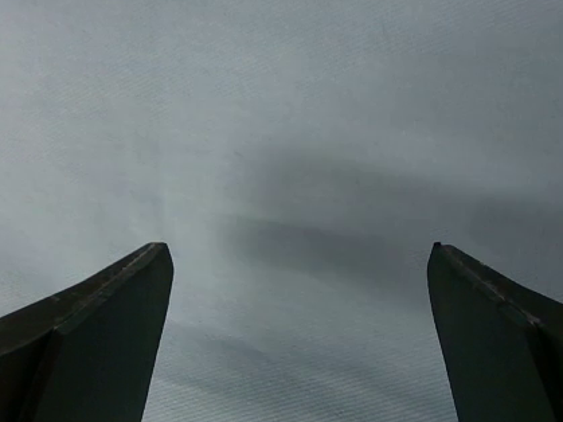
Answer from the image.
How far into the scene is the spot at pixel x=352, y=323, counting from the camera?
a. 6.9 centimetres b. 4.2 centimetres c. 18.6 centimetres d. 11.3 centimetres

c. 18.6 centimetres

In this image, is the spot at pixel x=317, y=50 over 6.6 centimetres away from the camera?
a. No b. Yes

b. Yes

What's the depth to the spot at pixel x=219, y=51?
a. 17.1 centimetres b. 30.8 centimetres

a. 17.1 centimetres

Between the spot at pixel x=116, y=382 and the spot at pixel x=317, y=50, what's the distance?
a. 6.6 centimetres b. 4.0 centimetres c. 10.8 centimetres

c. 10.8 centimetres

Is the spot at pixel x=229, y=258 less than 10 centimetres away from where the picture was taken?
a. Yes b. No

b. No

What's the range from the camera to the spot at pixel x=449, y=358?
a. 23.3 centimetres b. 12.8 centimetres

b. 12.8 centimetres

